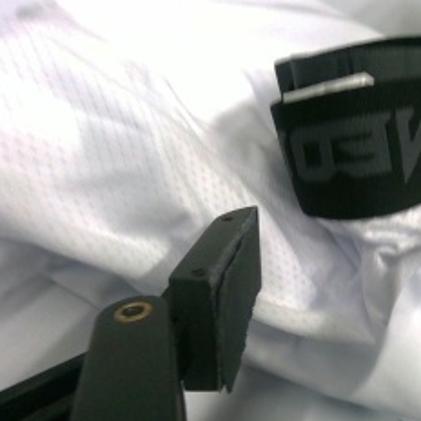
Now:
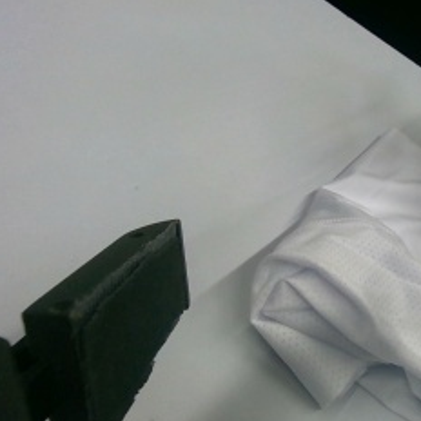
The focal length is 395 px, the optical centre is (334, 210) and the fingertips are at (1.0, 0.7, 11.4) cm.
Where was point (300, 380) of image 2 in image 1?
out of view
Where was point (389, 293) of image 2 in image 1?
[40, 133]
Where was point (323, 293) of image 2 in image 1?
out of view
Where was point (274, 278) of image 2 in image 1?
out of view
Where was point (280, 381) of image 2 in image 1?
out of view
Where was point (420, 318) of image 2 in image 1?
[96, 173]
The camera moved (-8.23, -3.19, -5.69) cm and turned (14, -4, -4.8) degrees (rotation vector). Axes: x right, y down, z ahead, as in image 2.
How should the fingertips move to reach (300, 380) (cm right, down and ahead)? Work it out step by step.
Match in image 1: out of view, so can't triangulate
Estimated depth ~ 15.1 cm
Right of the camera = (x - centre x) * depth / focal length = (300 - 334) * 15.1 / 395 = -1.3 cm
Down from the camera = (y - centre y) * depth / focal length = (380 - 210) * 15.1 / 395 = 6.5 cm
Offset = (right, down, depth) - fingertips = (-1.3, 6.5, 15.1) - (1.0, 0.7, 11.4) = (-2.3, 5.8, 3.7) cm
Between the fingers? no
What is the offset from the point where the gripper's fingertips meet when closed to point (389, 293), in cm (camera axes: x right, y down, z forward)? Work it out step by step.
Match in image 1: (40, 133)
Lens distortion: small
Corrected for the turn = (40, 133) rotated by (-14, 4, 4.8) degrees = (90, 210)
Shift in x = 90 - 389 = -299 px
Pixels from centre = 90 - 334 = -244 px
Depth = (focal length * move right - pixels from centre * move ahead) / shift = (395 * (-8.23) - (-244) * (-5.69)) / (-299) = (-3250.85 - 1388.36) / (-299) = -4639.21 / (-299) = 15.5 cm
Right of the camera = (x - centre x) * depth / focal length = (389 - 334) * 15.5 / 395 = 2.2 cm
Down from the camera = (y - centre y) * depth / focal length = (293 - 210) * 15.5 / 395 = 3.3 cm
Offset = (right, down, depth) - fingertips = (2.2, 3.3, 15.5) - (1.0, 0.7, 11.4) = (1.2, 2.6, 4.1) cm
Between the fingers? no
